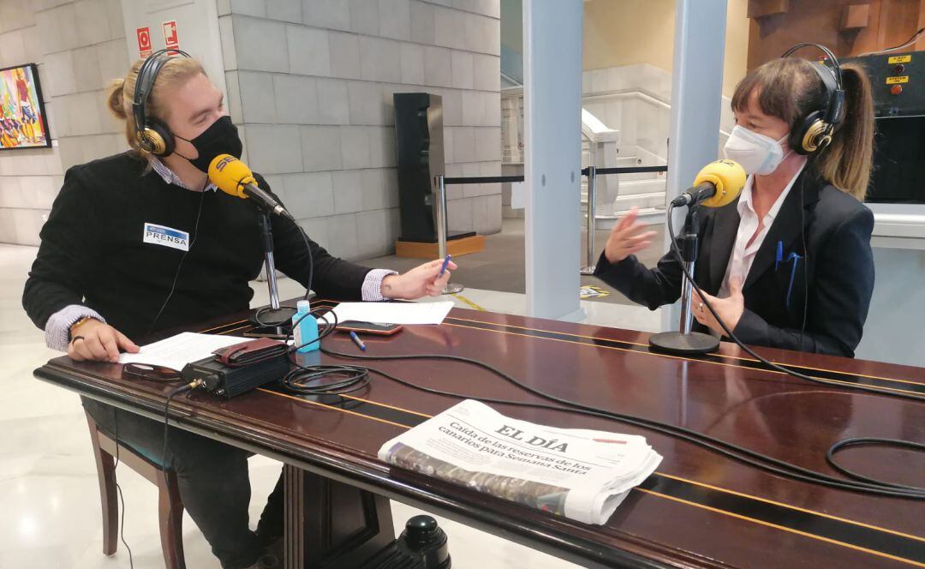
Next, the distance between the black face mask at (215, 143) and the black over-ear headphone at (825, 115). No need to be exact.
1.2 meters

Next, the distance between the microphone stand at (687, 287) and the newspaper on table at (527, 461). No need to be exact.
0.5 meters

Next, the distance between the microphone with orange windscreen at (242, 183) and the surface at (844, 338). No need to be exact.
1.1 meters

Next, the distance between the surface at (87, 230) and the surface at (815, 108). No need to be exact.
1.4 meters

